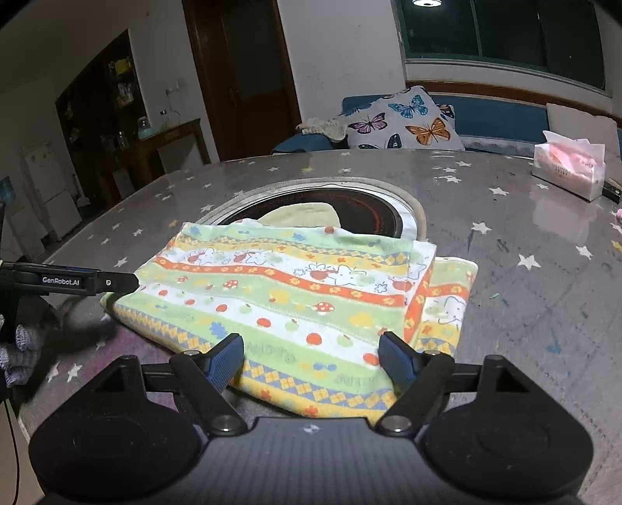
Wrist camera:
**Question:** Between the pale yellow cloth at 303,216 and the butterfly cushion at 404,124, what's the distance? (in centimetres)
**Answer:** 133.3 cm

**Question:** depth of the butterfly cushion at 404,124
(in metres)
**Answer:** 1.353 m

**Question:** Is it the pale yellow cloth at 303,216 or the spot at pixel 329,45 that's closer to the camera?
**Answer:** the pale yellow cloth at 303,216

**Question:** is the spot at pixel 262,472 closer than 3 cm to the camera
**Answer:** no

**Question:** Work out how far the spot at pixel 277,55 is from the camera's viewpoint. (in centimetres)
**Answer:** 181.9 cm

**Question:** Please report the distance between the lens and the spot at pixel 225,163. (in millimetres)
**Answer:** 698 mm

